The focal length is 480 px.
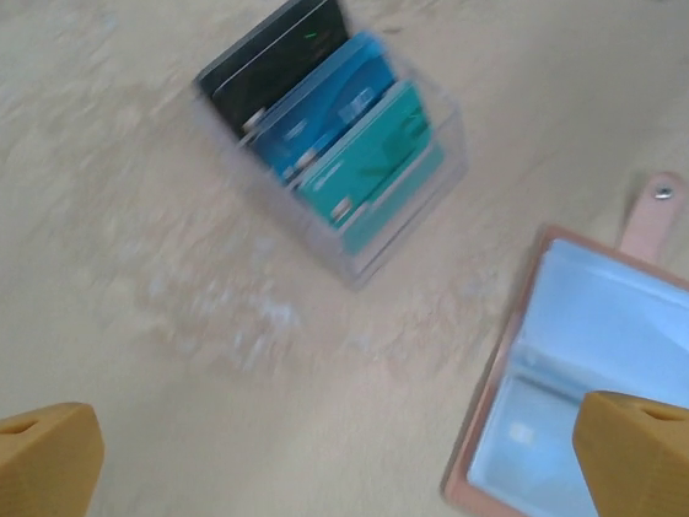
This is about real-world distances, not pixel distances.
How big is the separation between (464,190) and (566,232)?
0.063m

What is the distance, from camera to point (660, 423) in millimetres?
78

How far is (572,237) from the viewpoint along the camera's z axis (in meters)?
0.280

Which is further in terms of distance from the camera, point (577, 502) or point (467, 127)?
point (467, 127)

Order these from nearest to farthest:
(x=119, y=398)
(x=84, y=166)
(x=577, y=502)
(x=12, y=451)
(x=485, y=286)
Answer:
(x=12, y=451), (x=577, y=502), (x=119, y=398), (x=485, y=286), (x=84, y=166)

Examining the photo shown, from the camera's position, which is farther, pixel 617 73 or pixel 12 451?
pixel 617 73

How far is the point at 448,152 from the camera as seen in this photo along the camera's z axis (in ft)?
0.965

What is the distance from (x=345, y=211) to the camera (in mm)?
252

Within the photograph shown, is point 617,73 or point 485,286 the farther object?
point 617,73

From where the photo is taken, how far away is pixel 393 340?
25.9 cm

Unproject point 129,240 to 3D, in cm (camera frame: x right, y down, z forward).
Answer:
(-12.7, -1.1, 27.8)

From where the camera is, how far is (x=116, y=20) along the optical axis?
341 mm

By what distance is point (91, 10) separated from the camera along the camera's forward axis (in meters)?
0.344

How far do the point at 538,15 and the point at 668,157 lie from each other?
13.6cm

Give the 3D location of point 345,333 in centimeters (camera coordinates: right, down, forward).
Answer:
(0.0, 4.0, 26.0)

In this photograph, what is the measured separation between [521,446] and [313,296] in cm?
12.7

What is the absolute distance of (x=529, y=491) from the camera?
226 millimetres

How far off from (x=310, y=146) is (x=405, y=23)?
6.22 inches

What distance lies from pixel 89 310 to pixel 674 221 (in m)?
0.341

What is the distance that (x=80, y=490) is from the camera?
0.290 ft

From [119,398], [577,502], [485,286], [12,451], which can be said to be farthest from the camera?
[485,286]

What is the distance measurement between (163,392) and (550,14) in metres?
0.361

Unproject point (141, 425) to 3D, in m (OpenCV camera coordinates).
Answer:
(-0.103, 0.085, 0.241)
